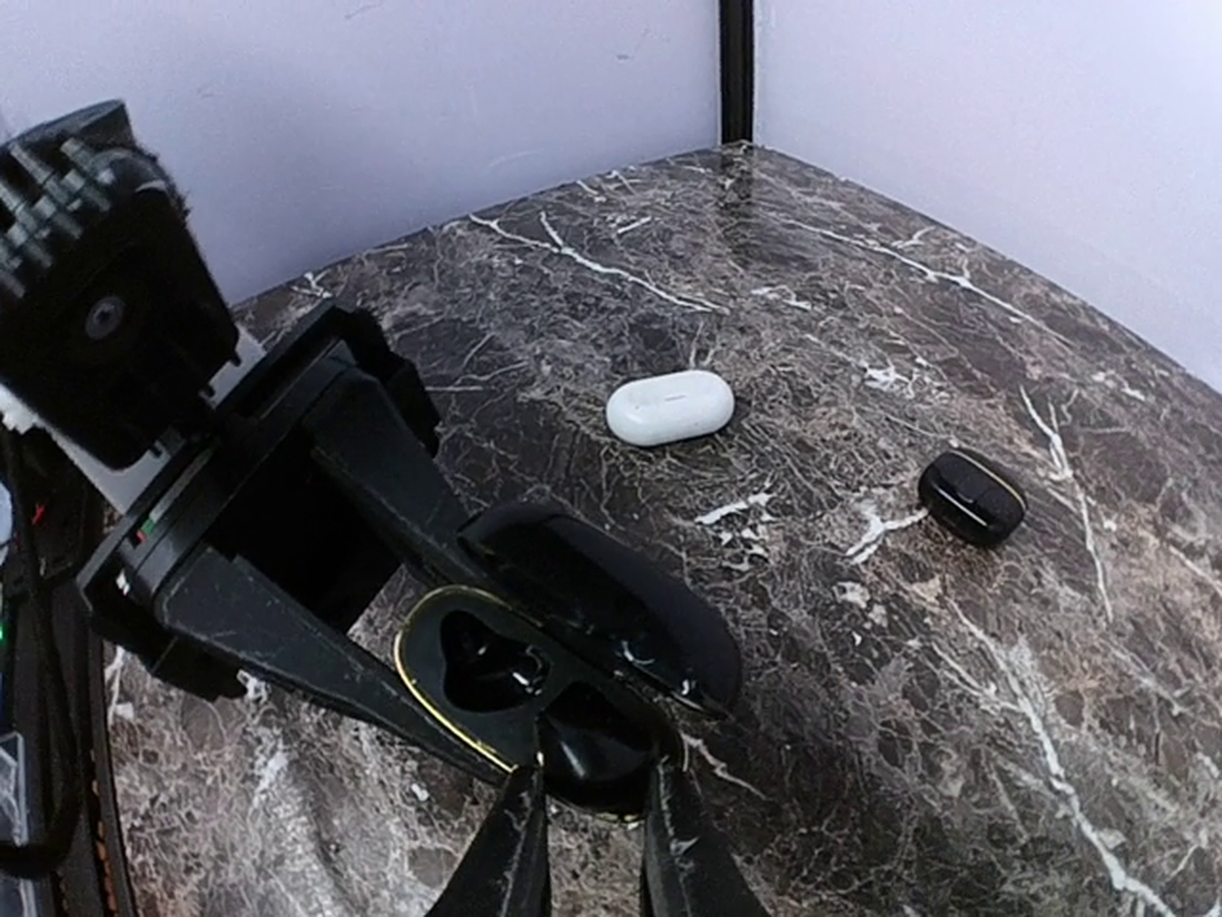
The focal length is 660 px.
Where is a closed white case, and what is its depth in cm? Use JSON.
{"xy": [671, 407], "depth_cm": 32.7}
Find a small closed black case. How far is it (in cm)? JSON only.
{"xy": [972, 497], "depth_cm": 26.5}
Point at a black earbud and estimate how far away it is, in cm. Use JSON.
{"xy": [606, 736], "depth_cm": 9.5}
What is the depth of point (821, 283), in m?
0.443
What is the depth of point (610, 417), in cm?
33.5
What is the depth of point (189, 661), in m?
0.131
